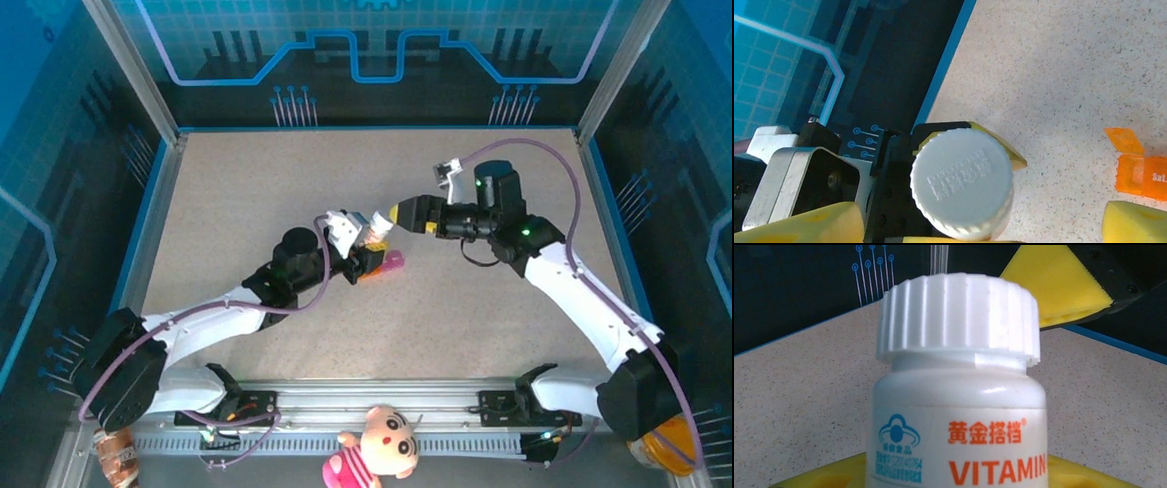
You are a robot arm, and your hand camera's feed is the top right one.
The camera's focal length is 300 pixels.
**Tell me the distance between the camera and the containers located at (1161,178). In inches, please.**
10.7 in

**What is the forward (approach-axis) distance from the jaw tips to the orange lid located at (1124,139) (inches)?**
6.9 in

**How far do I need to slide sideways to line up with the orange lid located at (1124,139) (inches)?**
5.5 in to the right

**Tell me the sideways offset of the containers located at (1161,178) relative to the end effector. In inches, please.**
6.6 in to the right

